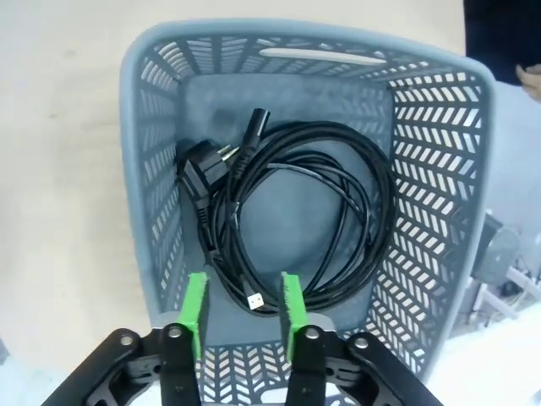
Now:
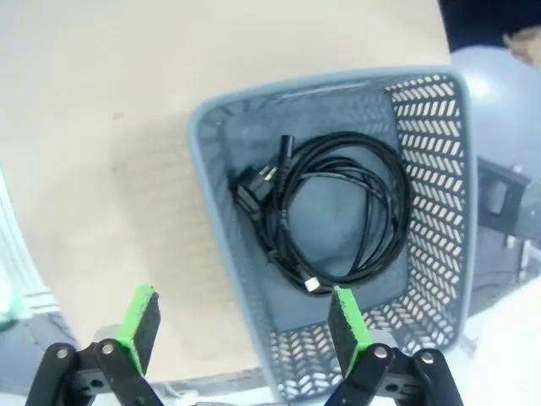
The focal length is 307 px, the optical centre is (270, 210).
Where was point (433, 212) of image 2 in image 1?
[418, 240]
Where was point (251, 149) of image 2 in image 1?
[214, 121]
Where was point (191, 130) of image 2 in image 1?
[127, 59]
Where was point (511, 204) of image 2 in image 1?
[481, 246]
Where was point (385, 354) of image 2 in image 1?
on the gripper
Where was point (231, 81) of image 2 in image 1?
hidden
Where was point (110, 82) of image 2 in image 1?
[71, 12]
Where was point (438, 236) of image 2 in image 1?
[418, 269]
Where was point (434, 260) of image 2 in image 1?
[406, 295]
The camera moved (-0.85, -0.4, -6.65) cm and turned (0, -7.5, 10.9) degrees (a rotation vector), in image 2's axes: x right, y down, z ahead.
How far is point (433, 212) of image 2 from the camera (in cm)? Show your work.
Match in image 1: (418, 240)
Lens distortion: too large to triangulate
Estimated depth ≈ 30.0 cm
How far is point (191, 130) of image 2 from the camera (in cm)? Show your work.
Match in image 1: (127, 59)
Lens distortion: too large to triangulate
Estimated depth ≈ 19.0 cm
